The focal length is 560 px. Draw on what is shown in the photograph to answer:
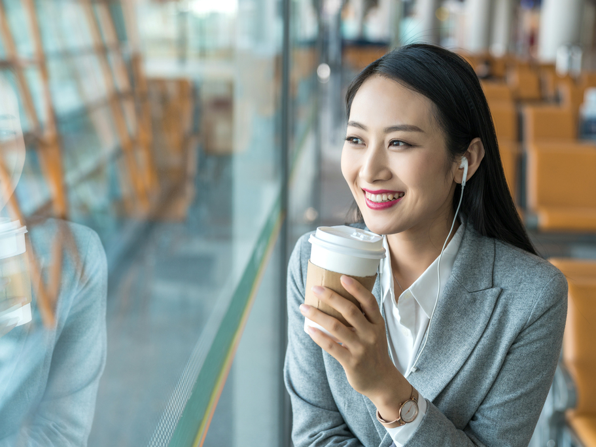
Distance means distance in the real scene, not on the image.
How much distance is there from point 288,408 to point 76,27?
4520 millimetres

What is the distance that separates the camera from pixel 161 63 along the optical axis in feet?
18.8

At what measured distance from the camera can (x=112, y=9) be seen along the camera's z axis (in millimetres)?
5696

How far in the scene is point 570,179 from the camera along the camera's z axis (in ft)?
13.1

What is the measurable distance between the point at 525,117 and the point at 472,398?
14.8 feet

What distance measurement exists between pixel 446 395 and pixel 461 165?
0.45 metres

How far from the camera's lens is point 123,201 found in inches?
241

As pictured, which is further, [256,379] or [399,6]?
[399,6]

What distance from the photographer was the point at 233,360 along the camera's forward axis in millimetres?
1465

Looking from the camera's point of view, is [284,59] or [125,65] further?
[125,65]

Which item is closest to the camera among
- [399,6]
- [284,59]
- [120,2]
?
[284,59]

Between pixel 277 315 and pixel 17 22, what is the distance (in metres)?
3.17

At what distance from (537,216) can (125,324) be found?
2746 mm

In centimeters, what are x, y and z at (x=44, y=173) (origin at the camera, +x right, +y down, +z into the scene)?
(-172, -34, 379)

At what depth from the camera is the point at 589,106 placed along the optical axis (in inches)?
220

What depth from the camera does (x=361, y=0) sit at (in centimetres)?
2695

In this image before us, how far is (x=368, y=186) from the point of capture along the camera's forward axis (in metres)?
1.03

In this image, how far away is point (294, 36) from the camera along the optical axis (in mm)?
2863

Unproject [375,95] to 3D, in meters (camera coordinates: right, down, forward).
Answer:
(0.14, -0.23, 1.03)

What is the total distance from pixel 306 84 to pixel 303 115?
53cm

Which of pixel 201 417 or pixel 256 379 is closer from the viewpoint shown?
pixel 201 417

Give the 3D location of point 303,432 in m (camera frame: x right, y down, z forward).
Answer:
(0.01, 0.43, 1.17)

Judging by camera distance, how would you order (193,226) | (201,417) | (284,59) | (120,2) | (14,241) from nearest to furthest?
(14,241) → (201,417) → (284,59) → (193,226) → (120,2)
